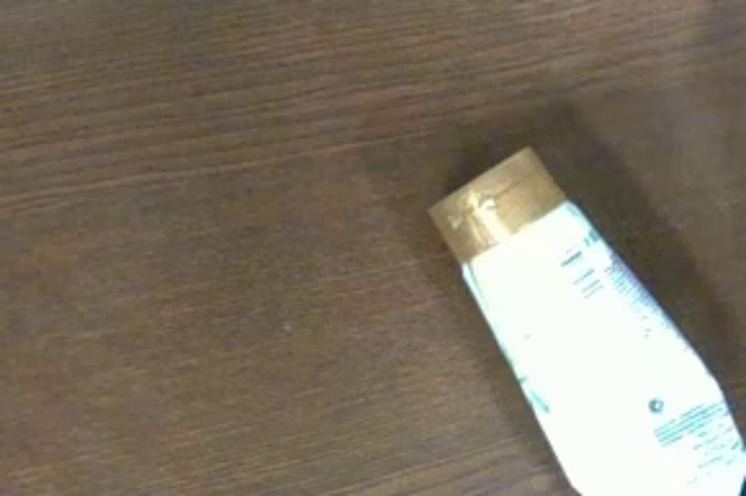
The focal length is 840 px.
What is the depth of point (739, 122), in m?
0.37
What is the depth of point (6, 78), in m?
0.36
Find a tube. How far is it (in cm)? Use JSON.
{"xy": [618, 384], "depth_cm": 30.6}
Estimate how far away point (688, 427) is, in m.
0.31
